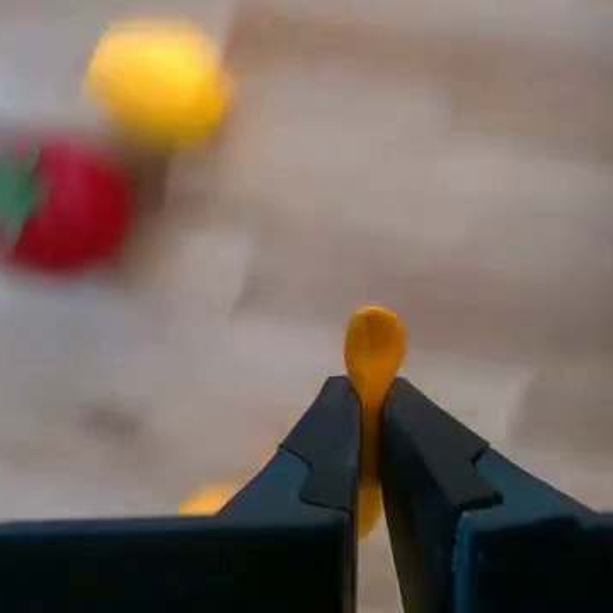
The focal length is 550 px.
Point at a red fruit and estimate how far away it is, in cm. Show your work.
Pixel: (51, 206)
Edge pixels: (40, 267), (65, 142)
Span in the image = sqrt((65 - 40)^2 + (267 - 142)^2) = 127 px
Physical span: about 5.7 cm
Depth = focal length * physical span / span in the image = 550 * 5.7 / 127 = 24.7 cm
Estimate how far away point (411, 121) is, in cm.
26.7
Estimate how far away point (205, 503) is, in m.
0.26
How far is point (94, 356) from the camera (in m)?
0.30
